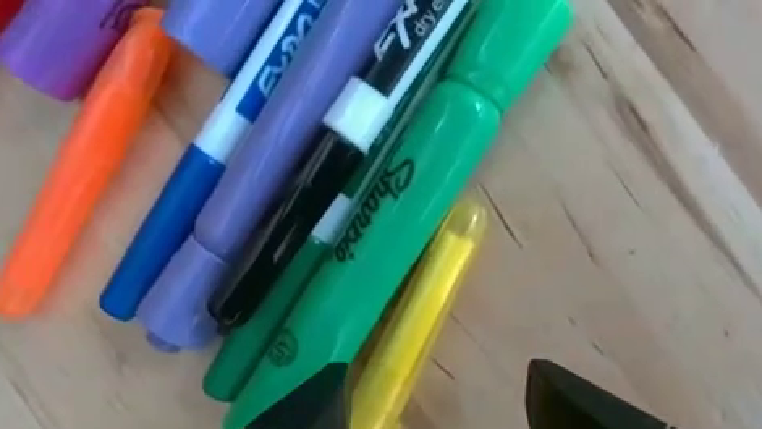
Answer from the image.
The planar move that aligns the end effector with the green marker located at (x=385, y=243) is 1.2 cm left and 2.6 cm up.
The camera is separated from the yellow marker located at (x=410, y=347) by 12.1 cm.
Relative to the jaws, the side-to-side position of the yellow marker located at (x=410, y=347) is 0.7 cm left.
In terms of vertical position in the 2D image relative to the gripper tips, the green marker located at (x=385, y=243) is further up.
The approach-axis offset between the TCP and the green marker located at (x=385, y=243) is 1.2 cm.
